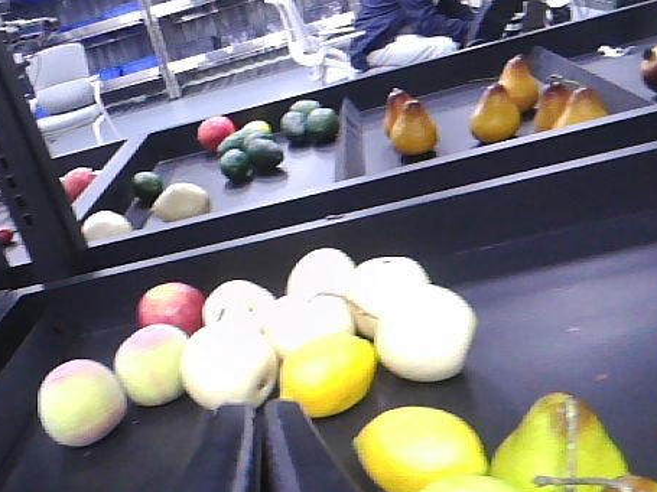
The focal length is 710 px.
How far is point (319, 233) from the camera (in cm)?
82.1
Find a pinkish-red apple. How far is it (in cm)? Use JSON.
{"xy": [214, 129], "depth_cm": 152.6}
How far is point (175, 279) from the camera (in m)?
0.856
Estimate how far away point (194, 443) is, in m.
0.622
